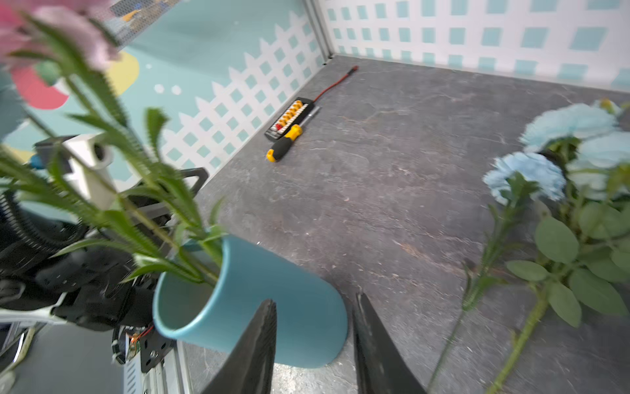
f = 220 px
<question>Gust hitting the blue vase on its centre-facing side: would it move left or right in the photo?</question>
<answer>Left</answer>
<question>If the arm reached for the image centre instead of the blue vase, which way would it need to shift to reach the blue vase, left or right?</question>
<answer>Left</answer>
